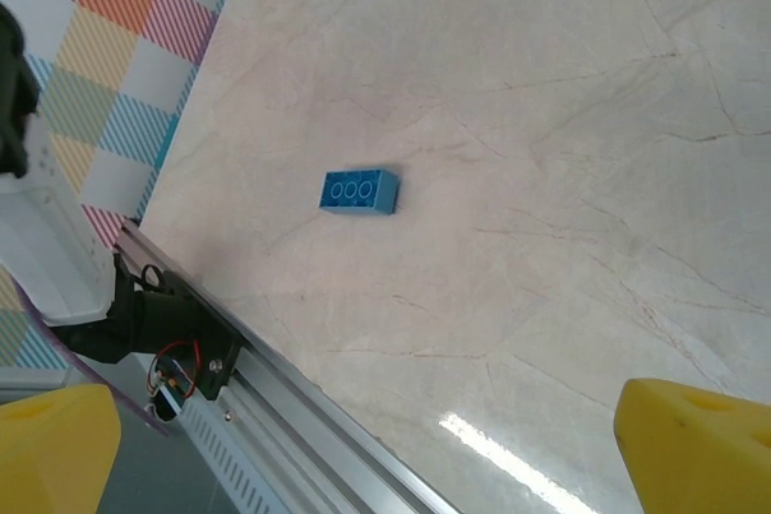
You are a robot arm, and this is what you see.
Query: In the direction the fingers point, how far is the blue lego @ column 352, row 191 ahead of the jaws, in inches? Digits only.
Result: 11.5
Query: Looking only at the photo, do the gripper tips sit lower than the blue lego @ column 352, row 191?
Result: yes
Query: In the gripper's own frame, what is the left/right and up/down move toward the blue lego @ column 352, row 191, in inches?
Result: left: 0.2, down: 3.2
